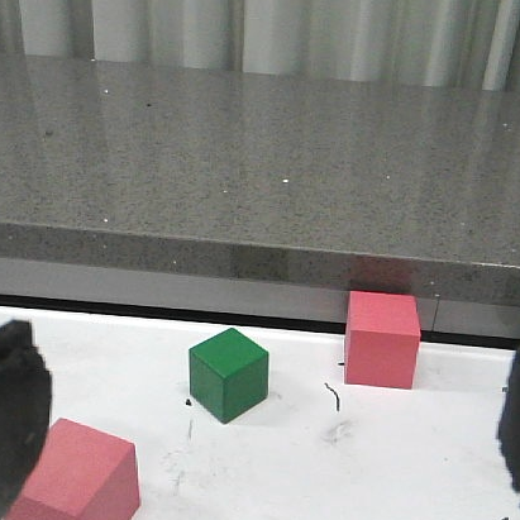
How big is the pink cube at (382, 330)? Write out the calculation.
Real size: about 8.1 cm
Endpoints: (378, 385), (386, 294)
Size in the image = sqrt((386 - 378)^2 + (385 - 294)^2) = 91 px
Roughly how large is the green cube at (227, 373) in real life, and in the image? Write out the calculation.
Real size: about 7.1 cm
Endpoints: (193, 395), (263, 351)
Size in the image = sqrt((263 - 193)^2 + (395 - 351)^2) = 83 px
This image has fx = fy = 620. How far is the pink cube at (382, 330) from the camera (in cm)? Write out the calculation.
Distance from the camera = focal length * real size / size in the image = 620 * 8.1 / 91 = 55.2 cm
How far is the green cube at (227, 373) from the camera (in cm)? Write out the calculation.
Distance from the camera = focal length * real size / size in the image = 620 * 7.1 / 83 = 53.0 cm
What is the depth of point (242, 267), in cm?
59.2
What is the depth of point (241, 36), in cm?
115.1
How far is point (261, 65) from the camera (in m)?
1.142
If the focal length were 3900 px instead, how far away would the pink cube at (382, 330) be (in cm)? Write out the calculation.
Distance from the camera = focal length * real size / size in the image = 3900 * 8.1 / 91 = 347.1 cm
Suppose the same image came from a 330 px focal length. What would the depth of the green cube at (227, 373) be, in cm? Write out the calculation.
Distance from the camera = focal length * real size / size in the image = 330 * 7.1 / 83 = 28.2 cm
